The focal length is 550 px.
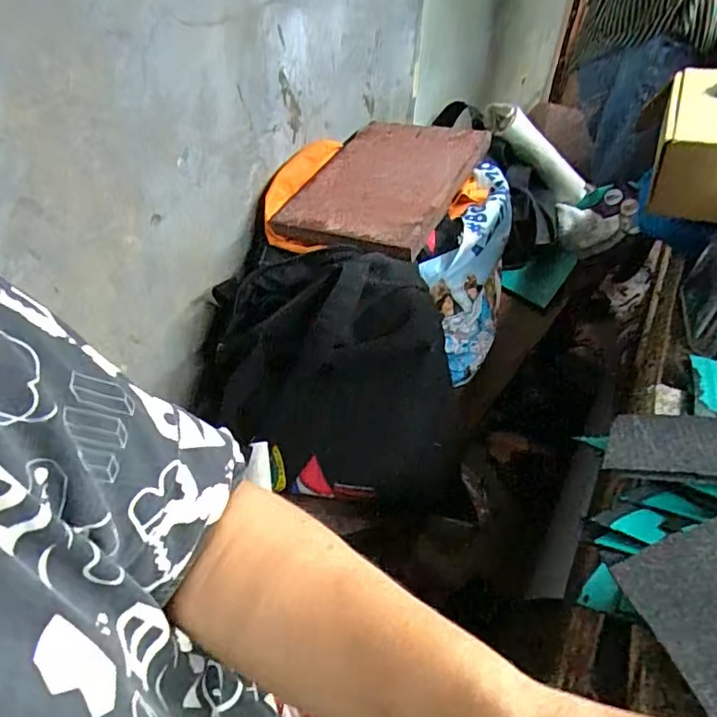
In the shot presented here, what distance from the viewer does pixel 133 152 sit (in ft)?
1.64

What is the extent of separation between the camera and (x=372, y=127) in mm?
778

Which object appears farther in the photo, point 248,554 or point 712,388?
point 712,388

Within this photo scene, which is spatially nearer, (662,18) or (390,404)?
(390,404)

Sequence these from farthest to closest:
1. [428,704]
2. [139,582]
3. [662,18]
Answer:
[662,18] → [139,582] → [428,704]

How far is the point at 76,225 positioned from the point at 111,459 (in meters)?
0.34

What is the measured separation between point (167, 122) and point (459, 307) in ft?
1.20

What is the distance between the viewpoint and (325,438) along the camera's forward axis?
1.864ft

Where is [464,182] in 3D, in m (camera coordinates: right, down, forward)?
(0.129, -0.215, 0.667)

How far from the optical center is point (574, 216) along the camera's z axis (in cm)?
86.7

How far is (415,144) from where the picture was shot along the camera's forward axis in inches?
28.26

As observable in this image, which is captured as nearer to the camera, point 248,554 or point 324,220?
point 248,554

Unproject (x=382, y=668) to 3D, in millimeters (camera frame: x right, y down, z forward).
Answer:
(9, 120, 212)

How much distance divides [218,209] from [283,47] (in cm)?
19.6

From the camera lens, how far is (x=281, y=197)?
2.208 feet

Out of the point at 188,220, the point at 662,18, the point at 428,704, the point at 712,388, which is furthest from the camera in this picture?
the point at 662,18

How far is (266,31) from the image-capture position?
637mm

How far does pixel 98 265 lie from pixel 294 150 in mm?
299

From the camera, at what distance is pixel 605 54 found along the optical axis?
0.92 meters

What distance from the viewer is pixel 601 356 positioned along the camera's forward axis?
1329mm

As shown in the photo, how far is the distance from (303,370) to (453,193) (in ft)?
0.94

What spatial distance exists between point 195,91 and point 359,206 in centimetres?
21.0

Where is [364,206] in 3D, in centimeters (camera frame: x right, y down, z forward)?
(0.7, -17.8, 63.7)
